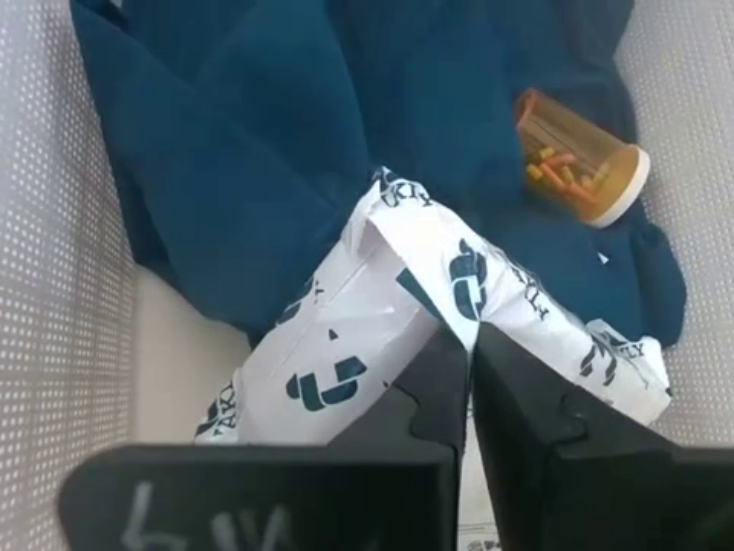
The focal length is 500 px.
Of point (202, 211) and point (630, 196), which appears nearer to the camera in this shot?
point (202, 211)

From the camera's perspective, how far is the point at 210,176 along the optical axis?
183 mm

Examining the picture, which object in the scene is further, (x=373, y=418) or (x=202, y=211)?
(x=202, y=211)

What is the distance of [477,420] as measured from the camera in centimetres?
9.1

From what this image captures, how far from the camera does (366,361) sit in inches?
4.22

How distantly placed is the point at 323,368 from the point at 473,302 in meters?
0.036

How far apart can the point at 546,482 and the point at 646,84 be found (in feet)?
0.956

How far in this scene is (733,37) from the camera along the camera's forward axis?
0.720ft

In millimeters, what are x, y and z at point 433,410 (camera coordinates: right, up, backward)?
(9, -19, -68)

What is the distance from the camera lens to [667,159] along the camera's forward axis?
26.2 centimetres

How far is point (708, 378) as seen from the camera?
0.792ft

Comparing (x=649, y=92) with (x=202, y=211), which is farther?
(x=649, y=92)

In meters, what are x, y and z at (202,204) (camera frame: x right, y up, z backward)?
(-0.059, 0.026, -0.187)

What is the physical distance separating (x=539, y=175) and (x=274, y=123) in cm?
13.0

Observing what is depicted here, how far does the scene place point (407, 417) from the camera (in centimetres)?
6.7

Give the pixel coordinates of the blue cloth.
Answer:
(263, 140)

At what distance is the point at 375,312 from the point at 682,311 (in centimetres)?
21.2

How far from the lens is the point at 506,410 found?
0.073 m

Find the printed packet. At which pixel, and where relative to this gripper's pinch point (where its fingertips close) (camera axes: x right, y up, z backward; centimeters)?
(386, 328), offset (-1.8, 0.7, 0.2)
